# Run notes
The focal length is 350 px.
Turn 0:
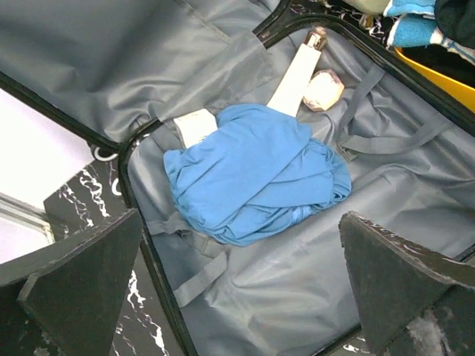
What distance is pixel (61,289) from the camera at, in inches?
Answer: 3.4 inches
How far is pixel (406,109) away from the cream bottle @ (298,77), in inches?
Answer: 7.0 inches
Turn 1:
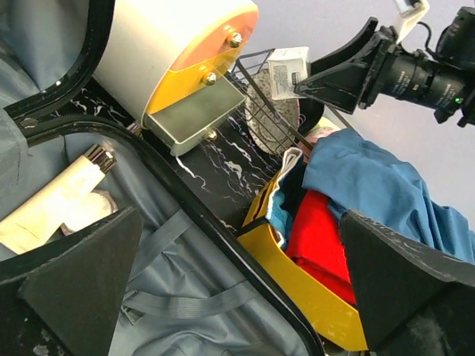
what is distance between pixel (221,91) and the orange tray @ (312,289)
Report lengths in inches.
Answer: 14.2 inches
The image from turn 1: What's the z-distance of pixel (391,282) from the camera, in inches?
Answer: 3.9 inches
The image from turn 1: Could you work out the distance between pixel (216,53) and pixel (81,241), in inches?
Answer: 17.2 inches
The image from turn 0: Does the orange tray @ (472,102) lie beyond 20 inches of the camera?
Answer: No
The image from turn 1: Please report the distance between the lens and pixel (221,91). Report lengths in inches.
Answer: 24.1 inches
